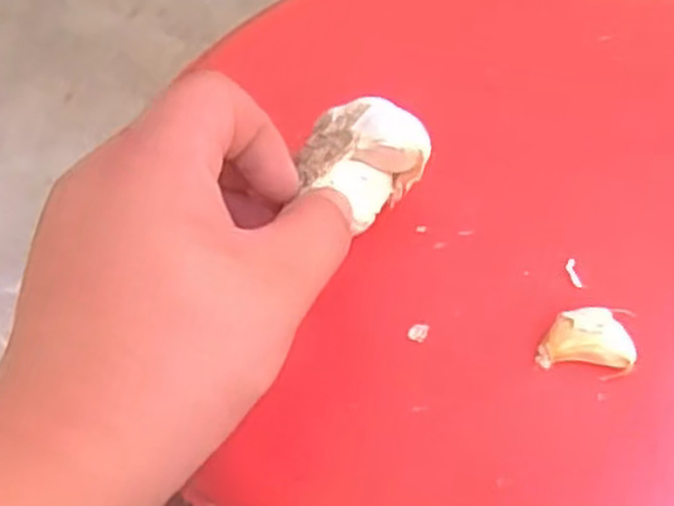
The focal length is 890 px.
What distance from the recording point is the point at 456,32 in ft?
1.20

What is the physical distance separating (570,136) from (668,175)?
0.126 feet

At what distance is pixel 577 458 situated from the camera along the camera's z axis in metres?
0.27

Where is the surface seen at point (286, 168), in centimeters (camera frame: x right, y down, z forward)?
(-1.6, -2.7, 28.7)

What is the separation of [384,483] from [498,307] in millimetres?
71

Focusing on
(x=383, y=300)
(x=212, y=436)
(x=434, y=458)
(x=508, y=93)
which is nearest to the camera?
(x=212, y=436)

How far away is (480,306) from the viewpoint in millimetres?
303

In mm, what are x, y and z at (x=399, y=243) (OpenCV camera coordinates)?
(22, -3, 317)

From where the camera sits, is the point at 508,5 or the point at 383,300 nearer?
the point at 383,300

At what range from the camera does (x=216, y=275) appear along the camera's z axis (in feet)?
0.77

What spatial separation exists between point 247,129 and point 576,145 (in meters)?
0.13

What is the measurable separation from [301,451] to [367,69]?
15.6 centimetres

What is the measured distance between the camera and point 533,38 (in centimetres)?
35.9

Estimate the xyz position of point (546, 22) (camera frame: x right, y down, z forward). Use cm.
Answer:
(8.6, -9.5, 36.3)

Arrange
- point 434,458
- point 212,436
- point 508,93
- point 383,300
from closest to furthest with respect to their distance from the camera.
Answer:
point 212,436
point 434,458
point 383,300
point 508,93

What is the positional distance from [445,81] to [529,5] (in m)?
0.05

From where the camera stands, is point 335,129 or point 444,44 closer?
point 335,129

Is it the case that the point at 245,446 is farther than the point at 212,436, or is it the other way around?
the point at 245,446

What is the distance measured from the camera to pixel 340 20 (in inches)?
14.71

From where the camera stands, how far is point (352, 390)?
0.957 ft

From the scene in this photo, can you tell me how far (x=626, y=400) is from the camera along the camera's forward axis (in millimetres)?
281

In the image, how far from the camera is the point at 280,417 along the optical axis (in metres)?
0.29

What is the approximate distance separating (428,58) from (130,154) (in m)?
0.15
